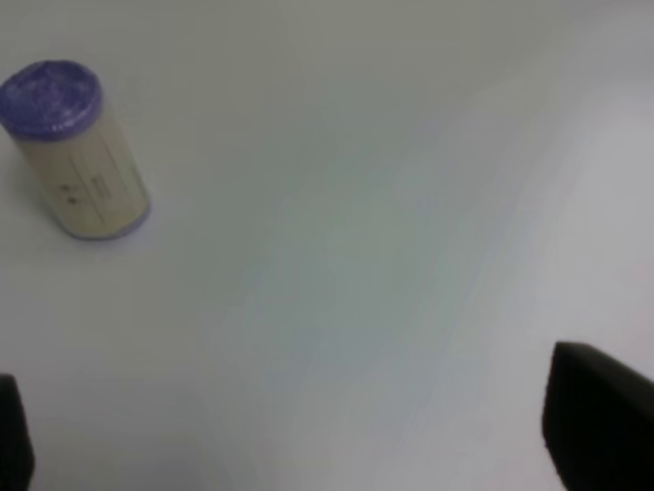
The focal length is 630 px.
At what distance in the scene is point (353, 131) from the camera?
20.51 inches

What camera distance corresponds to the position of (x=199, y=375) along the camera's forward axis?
0.396m

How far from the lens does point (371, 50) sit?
57.8 centimetres

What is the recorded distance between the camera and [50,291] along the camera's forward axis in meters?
0.430

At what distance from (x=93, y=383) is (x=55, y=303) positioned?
0.068 metres

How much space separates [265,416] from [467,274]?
6.73 inches

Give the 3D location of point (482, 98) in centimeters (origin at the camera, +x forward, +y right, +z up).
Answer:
(54.5, 13.0, 13.8)

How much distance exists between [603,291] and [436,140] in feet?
0.576

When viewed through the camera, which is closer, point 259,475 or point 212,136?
point 259,475

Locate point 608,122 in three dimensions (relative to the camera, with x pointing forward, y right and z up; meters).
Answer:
(0.530, 0.231, 0.114)

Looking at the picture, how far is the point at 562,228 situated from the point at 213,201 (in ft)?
0.860

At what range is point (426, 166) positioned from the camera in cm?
50.0

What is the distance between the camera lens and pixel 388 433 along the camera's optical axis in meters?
0.377

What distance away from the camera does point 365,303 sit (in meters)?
0.428

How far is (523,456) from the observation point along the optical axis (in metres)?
0.369

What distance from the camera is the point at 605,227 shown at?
0.467 m

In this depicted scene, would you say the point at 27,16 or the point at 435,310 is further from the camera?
the point at 27,16

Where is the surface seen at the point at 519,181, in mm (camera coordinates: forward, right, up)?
(491, 146, 60)

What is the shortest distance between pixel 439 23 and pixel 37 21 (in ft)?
1.240

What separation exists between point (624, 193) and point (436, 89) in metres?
0.178
